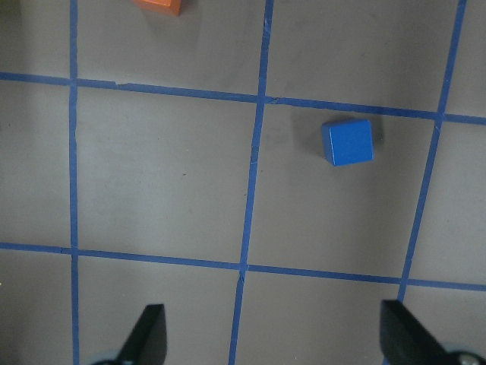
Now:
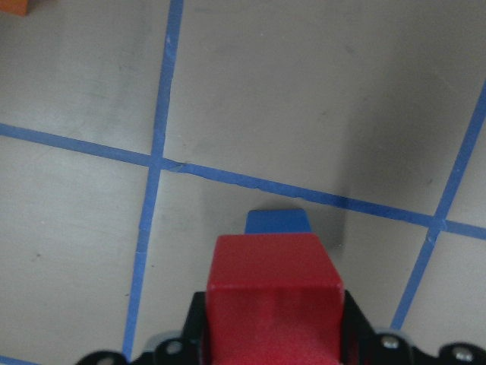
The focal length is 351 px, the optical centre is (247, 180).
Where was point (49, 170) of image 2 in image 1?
[193, 114]
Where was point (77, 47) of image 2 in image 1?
[211, 33]
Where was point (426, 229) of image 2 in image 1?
[433, 121]
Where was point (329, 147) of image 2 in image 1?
[367, 75]
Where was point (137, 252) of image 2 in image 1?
[251, 163]
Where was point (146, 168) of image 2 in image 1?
[255, 104]
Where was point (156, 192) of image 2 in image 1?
[261, 119]
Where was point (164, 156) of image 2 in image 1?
[266, 94]
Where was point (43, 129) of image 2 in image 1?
[189, 87]
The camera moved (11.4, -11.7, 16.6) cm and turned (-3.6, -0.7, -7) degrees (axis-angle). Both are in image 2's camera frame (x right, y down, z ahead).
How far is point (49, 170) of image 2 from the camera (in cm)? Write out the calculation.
Match in image 1: (193, 114)
Lens distortion: small
Corrected for the turn = (193, 114) rotated by (3.6, 0.7, 7) degrees = (207, 85)
Shift in x = 207 − 49 = 158 px
Pixels from centre = 207 − 247 = -40 px
Depth = (focal length × move right − pixels from centre × move ahead) ÷ shift = (351 × 11.4 − (-40) × 16.6) ÷ 158 = (4001.4 − (-664)) ÷ 158 = 4665.4 ÷ 158 = 29.5 cm
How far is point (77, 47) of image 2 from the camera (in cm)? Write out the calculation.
Match in image 1: (211, 33)
Lens distortion: small
Corrected for the turn = (211, 33) rotated by (3.6, 0.7, 7) degrees = (234, 3)
Shift in x = 234 − 77 = 157 px
Pixels from centre = 234 − 247 = -13 px
Depth = (focal length × move right − pixels from centre × move ahead) ÷ shift = (351 × 11.4 − (-13) × 16.6) ÷ 157 = (4001.4 − (-215.8)) ÷ 157 = 4217.2 ÷ 157 = 26.9 cm
